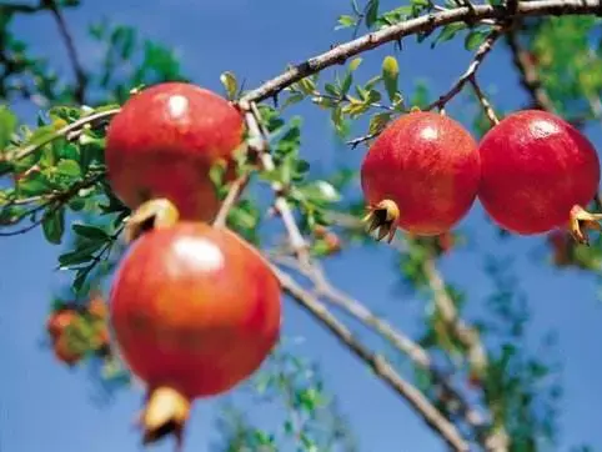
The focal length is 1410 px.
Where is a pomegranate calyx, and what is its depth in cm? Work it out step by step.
Position in the image: (150, 217)
Edge pixels: (124, 232), (174, 205)
Size in pixels = sqrt((174 - 124)**2 + (232 - 205)**2) = 57 px
Actual size ~ 3.0 cm
Depth = focal length * actual size / size in pixels = 1410 * 3.0 / 57 = 74.2 cm
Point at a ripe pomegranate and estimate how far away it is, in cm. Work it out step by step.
Position in the image: (192, 316)
Edge pixels: (162, 436), (212, 229)
Size in pixels = sqrt((212 - 162)**2 + (436 - 229)**2) = 213 px
Actual size ~ 10.4 cm
Depth = focal length * actual size / size in pixels = 1410 * 10.4 / 213 = 68.8 cm
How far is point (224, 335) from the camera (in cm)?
68.3
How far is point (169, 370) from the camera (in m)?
0.69
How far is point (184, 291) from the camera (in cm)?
67.7
